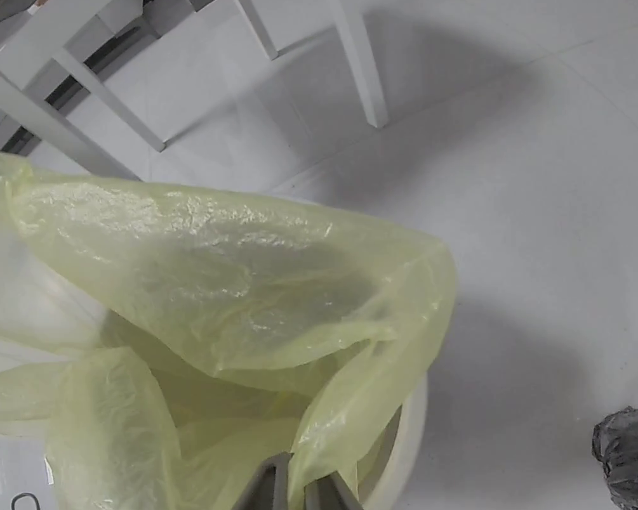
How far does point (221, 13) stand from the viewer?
0.955 m

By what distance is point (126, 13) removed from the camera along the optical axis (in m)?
0.918

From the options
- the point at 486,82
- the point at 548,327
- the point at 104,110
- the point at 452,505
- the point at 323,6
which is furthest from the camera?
the point at 104,110

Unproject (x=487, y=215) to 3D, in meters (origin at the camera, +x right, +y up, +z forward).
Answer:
(0.214, 0.053, 0.399)

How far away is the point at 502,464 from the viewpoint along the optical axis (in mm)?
280

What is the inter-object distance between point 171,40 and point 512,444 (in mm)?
1399

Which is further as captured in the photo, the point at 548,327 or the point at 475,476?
the point at 548,327

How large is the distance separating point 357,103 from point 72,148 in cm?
44.3

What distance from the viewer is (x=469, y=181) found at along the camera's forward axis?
42.6 cm

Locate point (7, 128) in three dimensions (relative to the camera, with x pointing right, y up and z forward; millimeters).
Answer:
(-1293, 577, 1006)

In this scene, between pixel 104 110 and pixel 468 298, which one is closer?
pixel 468 298

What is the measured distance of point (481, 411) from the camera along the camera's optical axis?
310 millimetres

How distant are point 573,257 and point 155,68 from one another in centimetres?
118.8

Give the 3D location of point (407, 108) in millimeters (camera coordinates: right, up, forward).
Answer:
(144, 238, 512)

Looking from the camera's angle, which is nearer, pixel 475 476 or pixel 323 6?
pixel 475 476

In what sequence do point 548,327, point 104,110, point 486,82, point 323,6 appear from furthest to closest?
point 104,110, point 323,6, point 486,82, point 548,327

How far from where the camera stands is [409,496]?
0.294 m

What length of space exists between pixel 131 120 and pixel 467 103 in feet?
2.106

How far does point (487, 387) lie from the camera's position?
1.046 feet

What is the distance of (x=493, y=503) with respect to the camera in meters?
0.264

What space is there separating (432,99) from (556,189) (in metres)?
0.240

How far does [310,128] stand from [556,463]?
1.926 ft

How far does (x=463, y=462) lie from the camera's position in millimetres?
293
